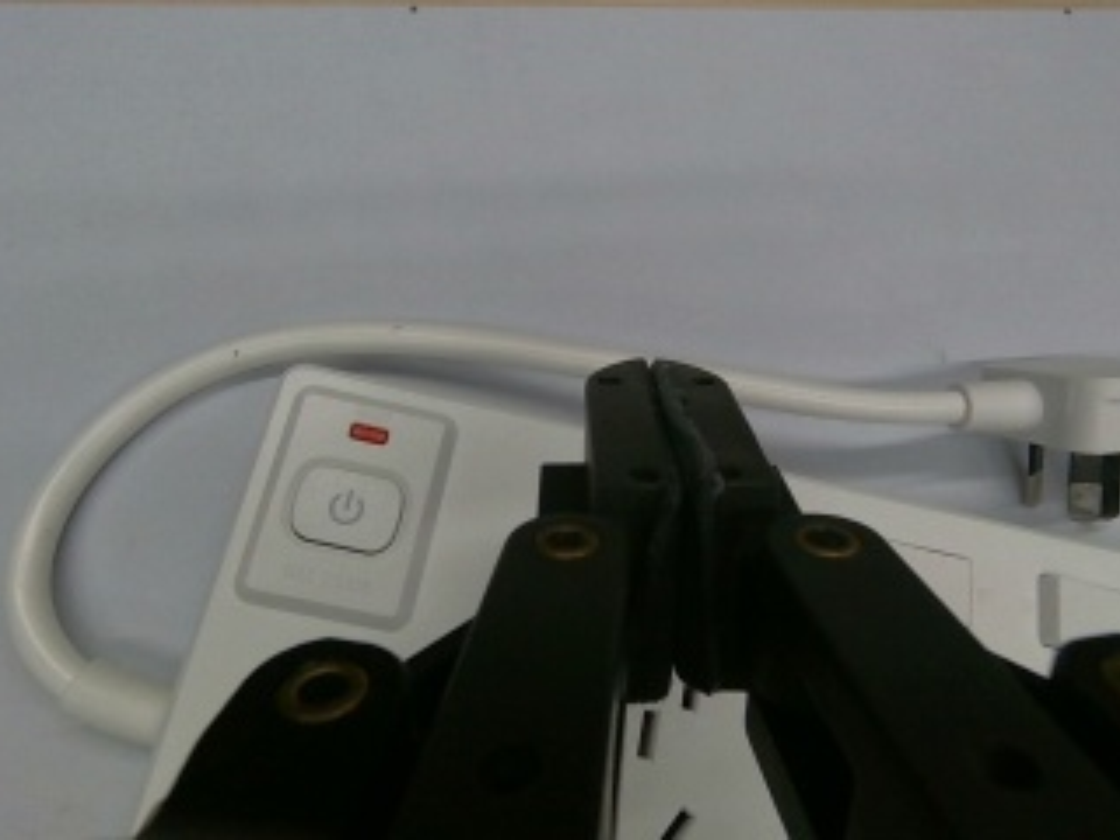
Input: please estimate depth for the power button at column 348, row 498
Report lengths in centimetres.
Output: 13.0 cm
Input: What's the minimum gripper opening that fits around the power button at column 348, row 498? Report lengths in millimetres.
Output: 17 mm
